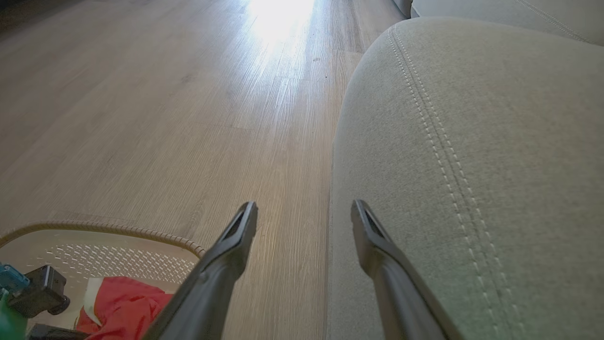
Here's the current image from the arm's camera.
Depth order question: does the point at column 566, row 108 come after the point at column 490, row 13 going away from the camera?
no
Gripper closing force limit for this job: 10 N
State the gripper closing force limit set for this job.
10 N
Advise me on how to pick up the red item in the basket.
Pinch a raised part gently and lift slowly.
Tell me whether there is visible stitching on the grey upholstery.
Yes, a line of pale stitching runs along the grey upholstery.
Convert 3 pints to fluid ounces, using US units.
Three US pints equal 48 US fluid ounces.
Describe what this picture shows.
A two-fingered gripper is held above a wood-look floor, with a grey upholstered piece of furniture on the right and a beige basket holding a red item and other things at the lower left.
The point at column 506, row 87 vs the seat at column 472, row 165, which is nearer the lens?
seat at column 472, row 165
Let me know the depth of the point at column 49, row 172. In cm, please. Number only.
50.2
